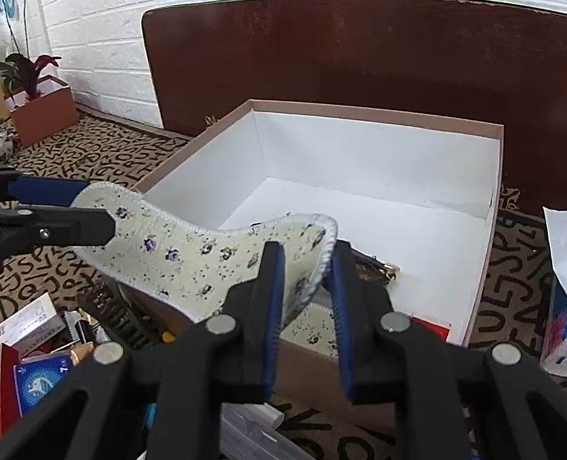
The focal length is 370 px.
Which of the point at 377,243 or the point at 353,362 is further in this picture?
the point at 377,243

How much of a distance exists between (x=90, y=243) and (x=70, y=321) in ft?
0.76

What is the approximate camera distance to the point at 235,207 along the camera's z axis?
1.541 ft

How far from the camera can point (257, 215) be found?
456 millimetres

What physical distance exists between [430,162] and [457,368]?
0.33 metres

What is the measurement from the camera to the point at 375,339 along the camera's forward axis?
8.2 centimetres

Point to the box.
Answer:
[378, 181]

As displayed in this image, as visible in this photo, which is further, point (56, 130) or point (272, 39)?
point (56, 130)

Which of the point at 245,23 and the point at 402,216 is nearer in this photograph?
the point at 402,216

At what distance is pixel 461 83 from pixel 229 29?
347 millimetres

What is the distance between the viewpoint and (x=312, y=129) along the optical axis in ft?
1.36

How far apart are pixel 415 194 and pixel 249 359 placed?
1.196 ft

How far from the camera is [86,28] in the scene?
76.1cm

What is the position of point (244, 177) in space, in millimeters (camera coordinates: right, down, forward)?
(-51, -68, 469)

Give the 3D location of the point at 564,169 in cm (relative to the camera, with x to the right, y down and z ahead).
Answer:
(30.8, -5.1, 31.4)

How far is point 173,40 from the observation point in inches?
22.67

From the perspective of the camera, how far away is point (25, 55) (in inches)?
42.54

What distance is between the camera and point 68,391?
61 millimetres
